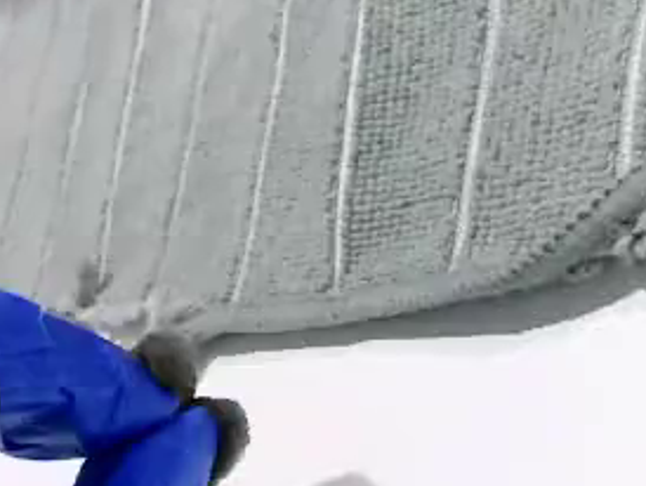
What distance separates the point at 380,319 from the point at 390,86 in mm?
37

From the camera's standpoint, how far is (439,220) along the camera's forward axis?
0.15 metres

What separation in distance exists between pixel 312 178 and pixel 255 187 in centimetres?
1.6

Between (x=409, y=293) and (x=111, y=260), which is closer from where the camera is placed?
(x=409, y=293)

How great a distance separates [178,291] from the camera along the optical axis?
0.20 m

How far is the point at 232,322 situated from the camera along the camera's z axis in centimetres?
18.1

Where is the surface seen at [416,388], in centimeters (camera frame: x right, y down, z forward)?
(1.3, 2.0, 14.8)

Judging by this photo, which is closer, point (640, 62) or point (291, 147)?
point (640, 62)

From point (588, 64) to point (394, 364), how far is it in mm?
48

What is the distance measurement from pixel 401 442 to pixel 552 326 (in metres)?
0.03

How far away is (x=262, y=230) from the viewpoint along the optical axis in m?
0.18

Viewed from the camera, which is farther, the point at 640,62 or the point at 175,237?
the point at 175,237

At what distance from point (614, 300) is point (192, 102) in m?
0.11

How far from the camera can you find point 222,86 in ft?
0.68

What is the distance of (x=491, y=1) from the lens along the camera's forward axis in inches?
6.09

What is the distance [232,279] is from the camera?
185 mm

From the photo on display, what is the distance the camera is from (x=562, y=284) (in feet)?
0.45

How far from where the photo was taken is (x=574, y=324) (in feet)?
0.44

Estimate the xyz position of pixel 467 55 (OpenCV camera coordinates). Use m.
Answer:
(0.021, -0.027, 0.156)

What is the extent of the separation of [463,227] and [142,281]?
82 mm

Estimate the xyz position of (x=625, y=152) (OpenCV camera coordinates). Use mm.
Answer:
(35, -11, 127)
